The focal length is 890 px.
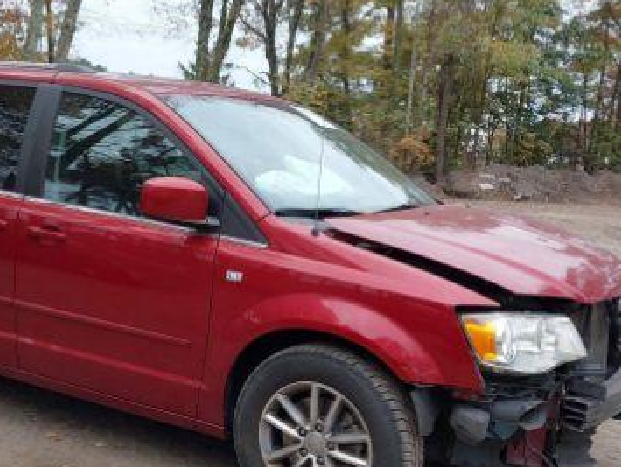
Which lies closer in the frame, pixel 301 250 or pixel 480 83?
pixel 301 250

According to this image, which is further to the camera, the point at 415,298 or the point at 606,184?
the point at 606,184

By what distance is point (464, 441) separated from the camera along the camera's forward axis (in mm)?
3614

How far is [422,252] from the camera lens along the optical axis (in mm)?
3730

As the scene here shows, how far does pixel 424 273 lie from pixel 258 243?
29.1 inches

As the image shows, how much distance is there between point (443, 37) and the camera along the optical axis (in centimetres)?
2257

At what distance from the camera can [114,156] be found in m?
4.36

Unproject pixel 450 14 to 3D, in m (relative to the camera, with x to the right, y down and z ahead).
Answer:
(3.36, -5.31, 22.35)

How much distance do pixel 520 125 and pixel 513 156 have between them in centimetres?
144

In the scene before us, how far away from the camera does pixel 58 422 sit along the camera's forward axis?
484cm

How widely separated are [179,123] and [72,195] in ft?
2.23

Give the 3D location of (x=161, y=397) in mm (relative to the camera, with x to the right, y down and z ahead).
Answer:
(-701, 777, 4136)

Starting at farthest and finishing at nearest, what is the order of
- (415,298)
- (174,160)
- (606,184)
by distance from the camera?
(606,184)
(174,160)
(415,298)

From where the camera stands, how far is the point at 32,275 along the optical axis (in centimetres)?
443

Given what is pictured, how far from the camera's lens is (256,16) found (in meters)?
28.7

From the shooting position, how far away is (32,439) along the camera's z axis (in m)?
4.56

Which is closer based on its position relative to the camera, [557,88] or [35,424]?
[35,424]

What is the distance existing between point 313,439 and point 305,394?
0.64 feet

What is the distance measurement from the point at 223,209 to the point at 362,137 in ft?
64.7

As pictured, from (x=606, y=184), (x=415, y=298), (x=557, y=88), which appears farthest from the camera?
(x=557, y=88)

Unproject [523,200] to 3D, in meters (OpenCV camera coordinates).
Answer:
(5.59, -0.86, 24.28)

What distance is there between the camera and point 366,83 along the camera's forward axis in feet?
95.9

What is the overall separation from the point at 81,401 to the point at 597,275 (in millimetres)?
2979
